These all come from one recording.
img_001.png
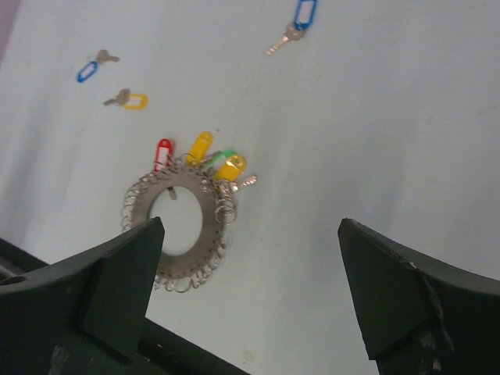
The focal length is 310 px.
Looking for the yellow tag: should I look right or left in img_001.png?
left

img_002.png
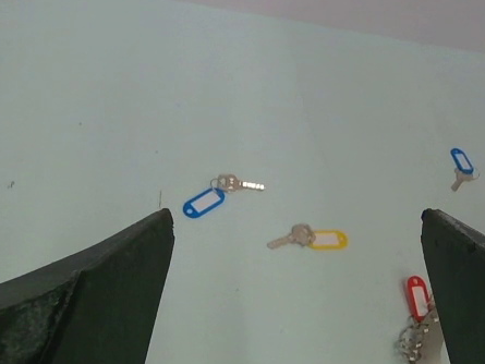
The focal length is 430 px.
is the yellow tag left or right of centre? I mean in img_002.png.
right

